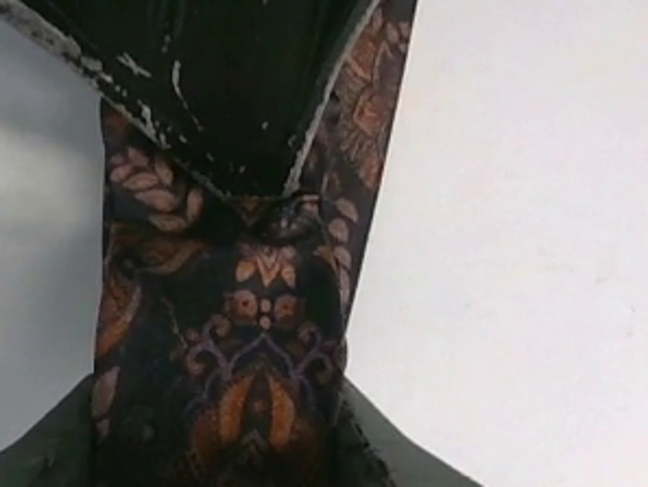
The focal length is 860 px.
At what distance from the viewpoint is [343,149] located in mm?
139

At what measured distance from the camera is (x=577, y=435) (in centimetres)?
17.0

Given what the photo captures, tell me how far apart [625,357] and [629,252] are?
20 millimetres

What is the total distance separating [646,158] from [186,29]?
0.094m

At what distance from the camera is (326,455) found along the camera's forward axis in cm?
12.0

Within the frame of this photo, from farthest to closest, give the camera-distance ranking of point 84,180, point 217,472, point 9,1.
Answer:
point 84,180, point 217,472, point 9,1

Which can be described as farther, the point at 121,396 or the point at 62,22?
the point at 121,396

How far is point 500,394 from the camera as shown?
0.545ft

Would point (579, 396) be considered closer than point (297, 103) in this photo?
No

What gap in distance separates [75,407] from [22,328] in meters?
0.036

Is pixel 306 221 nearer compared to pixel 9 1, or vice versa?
pixel 9 1

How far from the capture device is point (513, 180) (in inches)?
6.20

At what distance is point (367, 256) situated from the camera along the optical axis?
0.514 ft

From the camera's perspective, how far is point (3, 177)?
14.5 centimetres

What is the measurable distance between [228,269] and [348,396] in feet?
0.086

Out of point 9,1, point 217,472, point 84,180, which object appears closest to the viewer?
point 9,1

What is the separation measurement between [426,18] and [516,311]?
55 mm

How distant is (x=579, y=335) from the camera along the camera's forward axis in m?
0.166

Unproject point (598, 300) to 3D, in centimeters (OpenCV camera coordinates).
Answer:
(5.1, 1.1, 16.5)

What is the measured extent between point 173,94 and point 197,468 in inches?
2.02

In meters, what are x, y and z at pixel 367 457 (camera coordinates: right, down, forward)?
(0.005, 0.026, 0.104)

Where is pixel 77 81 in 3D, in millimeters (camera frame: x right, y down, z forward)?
(-42, -28, 144)

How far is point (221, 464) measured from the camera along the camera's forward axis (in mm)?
118
